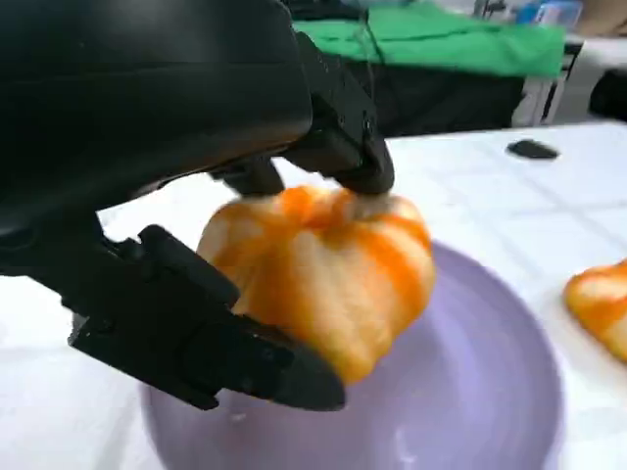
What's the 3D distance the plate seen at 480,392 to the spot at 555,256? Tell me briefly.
Estimated: 157mm.
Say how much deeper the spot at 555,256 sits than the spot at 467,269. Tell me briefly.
By about 54mm.
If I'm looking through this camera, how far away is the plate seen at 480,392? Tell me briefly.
It's roughly 193mm from the lens.
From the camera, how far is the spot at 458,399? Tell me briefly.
Around 192mm.
